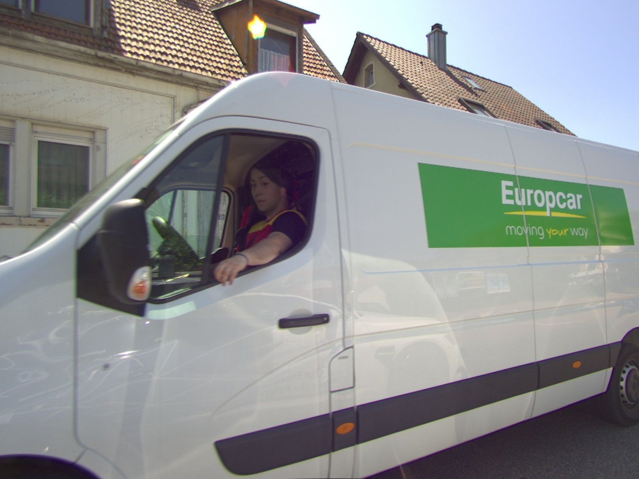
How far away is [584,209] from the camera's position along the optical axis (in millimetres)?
3145

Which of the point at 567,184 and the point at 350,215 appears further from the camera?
the point at 567,184

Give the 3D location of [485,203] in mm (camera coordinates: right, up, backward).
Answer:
(1112, 232, -2582)

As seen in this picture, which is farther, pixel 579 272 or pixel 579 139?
pixel 579 139

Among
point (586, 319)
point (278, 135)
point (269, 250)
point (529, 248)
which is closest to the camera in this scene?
point (269, 250)

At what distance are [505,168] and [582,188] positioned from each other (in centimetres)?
97

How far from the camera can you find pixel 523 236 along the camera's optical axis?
8.97 ft

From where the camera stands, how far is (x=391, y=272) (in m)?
2.13

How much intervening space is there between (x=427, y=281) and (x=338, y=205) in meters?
0.72

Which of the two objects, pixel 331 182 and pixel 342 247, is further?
pixel 331 182

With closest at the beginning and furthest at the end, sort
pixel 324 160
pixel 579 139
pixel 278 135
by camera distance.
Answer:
pixel 278 135, pixel 324 160, pixel 579 139

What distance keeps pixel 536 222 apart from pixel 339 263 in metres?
1.72

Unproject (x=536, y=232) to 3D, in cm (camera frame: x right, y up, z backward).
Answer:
(159, 5, -281)

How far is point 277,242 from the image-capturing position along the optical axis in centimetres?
177

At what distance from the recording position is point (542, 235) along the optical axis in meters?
2.84

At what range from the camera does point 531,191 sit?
9.34 ft

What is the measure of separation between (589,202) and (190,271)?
3197mm

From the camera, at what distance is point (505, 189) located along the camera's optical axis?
107 inches

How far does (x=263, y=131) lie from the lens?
2322 mm

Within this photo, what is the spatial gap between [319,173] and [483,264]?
1202mm

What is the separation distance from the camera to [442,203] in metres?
2.41

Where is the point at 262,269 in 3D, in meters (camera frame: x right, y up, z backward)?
(-0.23, -0.12, -1.63)

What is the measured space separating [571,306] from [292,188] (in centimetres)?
235
